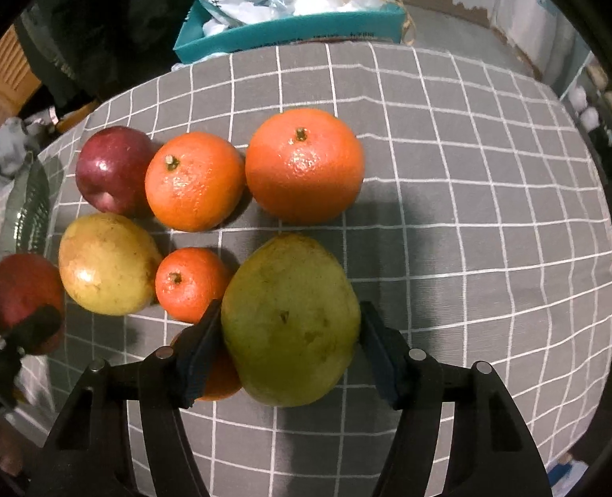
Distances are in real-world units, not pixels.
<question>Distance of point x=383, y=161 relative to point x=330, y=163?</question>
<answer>Somewhere around 6 centimetres.</answer>
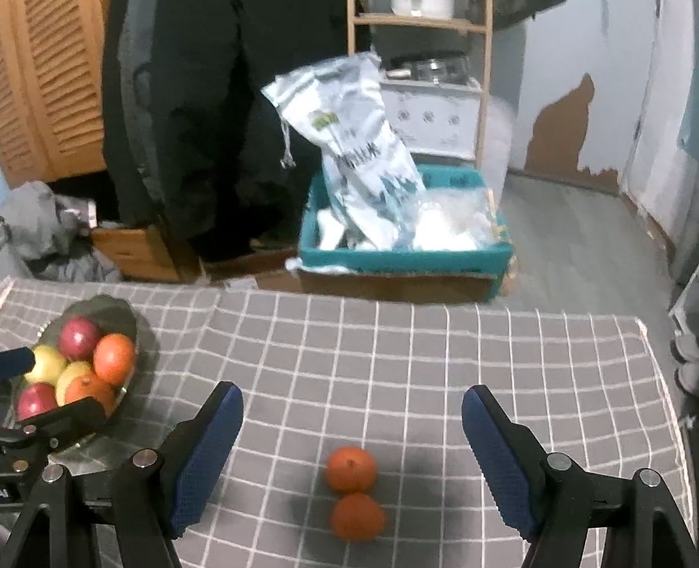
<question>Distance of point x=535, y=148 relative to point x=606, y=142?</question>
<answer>Somewhere around 40 centimetres.</answer>
